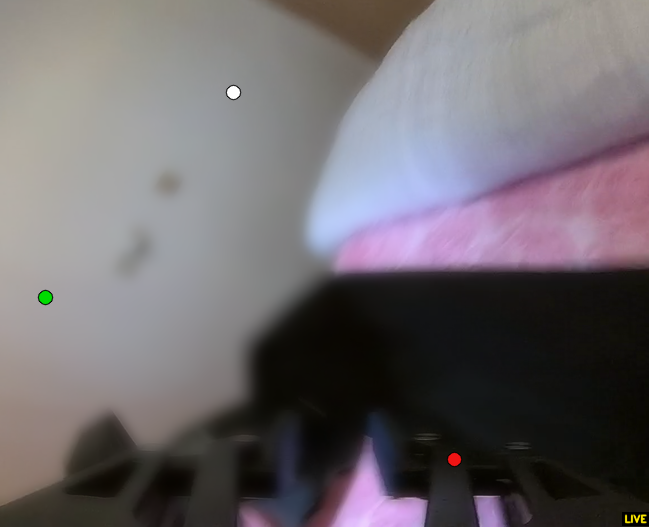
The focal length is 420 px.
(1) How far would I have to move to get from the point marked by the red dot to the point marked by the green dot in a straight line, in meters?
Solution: 1.73
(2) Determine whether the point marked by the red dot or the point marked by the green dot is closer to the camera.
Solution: point marked by the red dot
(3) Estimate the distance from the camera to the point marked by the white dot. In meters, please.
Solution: 1.77
